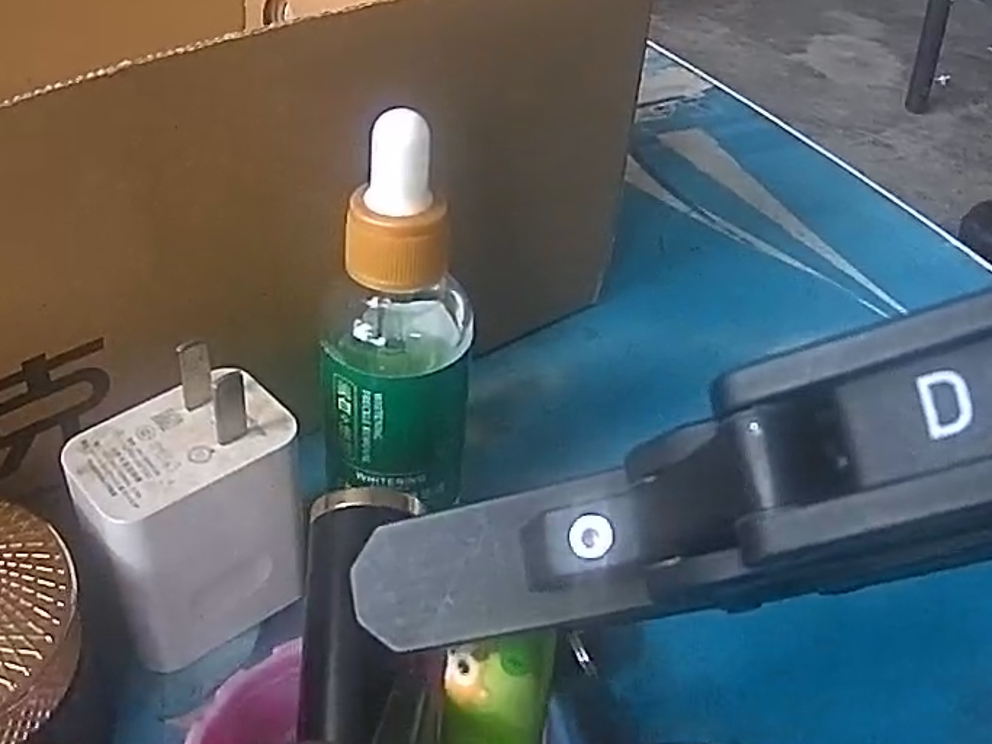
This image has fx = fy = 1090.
Seen from the camera, is the motion left or right when the hand shifts sideways from where the green tube is to where the white charger is? Answer: left
In image coordinates where y increases downward, which object has the smaller y value: the white charger or the green tube? Answer: the white charger
If this image were mirrored top-to-bottom, would the white charger then be to the right or left of the green tube? Answer: left
